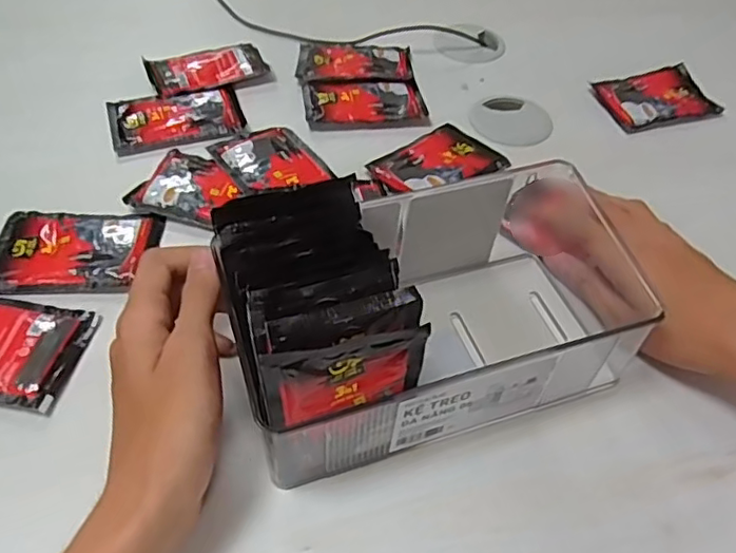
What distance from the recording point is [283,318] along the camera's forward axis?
0.833 feet

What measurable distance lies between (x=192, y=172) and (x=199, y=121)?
0.060 m

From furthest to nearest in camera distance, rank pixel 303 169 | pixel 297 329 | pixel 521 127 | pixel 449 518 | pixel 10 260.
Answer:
1. pixel 521 127
2. pixel 303 169
3. pixel 10 260
4. pixel 449 518
5. pixel 297 329

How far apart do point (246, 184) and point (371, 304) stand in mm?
209

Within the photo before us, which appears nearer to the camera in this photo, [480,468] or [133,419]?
[133,419]

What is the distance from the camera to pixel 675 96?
0.530 metres

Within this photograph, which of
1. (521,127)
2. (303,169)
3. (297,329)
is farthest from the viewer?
(521,127)

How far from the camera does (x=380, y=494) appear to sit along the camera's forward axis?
0.315 metres

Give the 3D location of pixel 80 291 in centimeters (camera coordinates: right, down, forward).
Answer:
(-17.4, 0.9, 37.5)

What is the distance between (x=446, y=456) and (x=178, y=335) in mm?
155

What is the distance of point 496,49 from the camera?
58.7cm

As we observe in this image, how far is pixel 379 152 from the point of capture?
481 millimetres

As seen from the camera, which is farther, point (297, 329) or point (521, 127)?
point (521, 127)

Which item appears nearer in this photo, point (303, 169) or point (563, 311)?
point (563, 311)

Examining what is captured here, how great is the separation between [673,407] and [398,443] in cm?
16.2

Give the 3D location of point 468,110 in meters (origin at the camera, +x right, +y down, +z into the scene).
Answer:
(0.085, -0.140, 0.520)

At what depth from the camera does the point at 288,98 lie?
1.690 ft

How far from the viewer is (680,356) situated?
0.340m

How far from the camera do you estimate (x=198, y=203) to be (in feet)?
1.399

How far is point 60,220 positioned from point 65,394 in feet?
0.436

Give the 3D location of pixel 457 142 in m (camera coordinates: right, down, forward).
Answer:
(0.070, -0.105, 0.488)

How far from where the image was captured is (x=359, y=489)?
31.7cm
